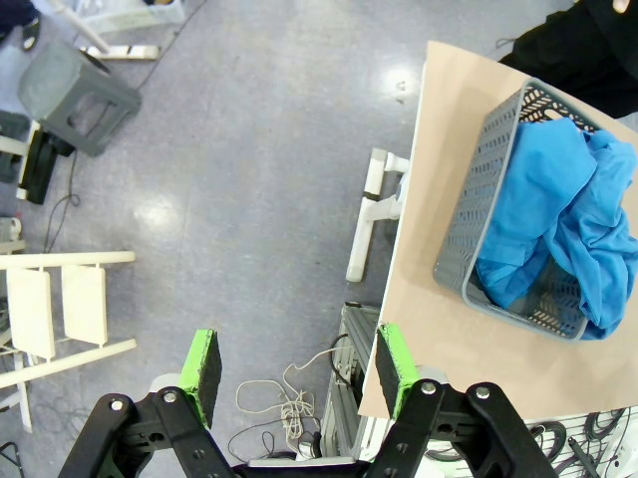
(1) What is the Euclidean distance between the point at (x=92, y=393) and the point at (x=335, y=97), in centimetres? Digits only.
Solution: 169.0
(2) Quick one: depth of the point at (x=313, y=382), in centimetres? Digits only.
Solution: 137.0
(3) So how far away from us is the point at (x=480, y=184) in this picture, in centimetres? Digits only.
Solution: 42.4
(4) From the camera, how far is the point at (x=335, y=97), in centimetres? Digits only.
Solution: 133.3
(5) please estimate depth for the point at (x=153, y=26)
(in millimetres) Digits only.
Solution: 1280
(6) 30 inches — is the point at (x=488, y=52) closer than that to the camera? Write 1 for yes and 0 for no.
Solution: 0
